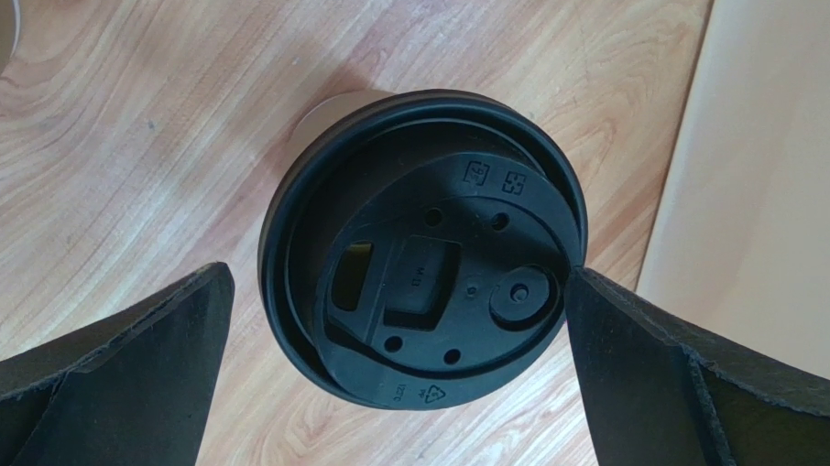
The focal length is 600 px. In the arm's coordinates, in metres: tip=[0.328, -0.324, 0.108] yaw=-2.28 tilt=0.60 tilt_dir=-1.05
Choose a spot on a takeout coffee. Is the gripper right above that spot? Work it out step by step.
Takeout coffee: at (423, 264)
Going straight down, the gripper lands at: (398, 283)
Error right in the image ≈ 0.003 m
Error up in the image ≈ 0.010 m
Image right, in the arm's axes = (cos(yaw), sin(yaw)) = (cos(-2.28), sin(-2.28)) = (-0.651, -0.759)
Image up, in the arm's axes = (-sin(yaw), cos(yaw)) = (0.759, -0.651)
Move = error right · image right + error up · image up = 0.003 · (-0.651, -0.759) + 0.010 · (0.759, -0.651) = (0.006, -0.009) m
New position = tip + move = (0.328, -0.324) + (0.006, -0.009) = (0.334, -0.333) m
Distance to move = √(0.006² + (-0.009)²) = 0.011 m
Lined up (within 0.02 m)? 0.011 < 0.02, so yes
